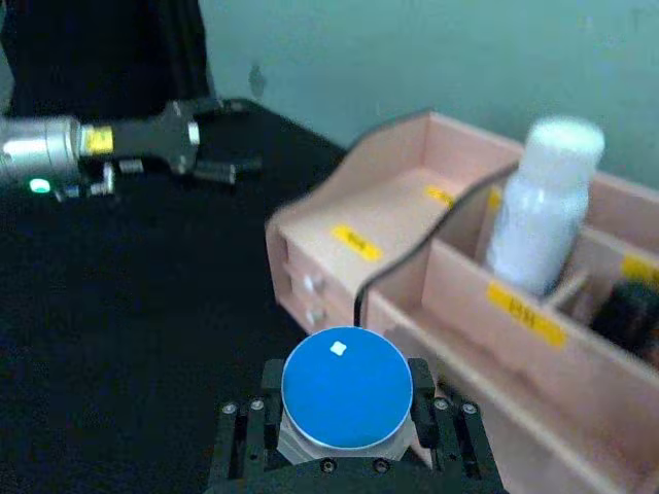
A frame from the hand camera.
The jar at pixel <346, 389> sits 14.3 cm from the camera.
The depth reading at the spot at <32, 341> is 35.1 cm.
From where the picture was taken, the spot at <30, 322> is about 36.8 cm away.
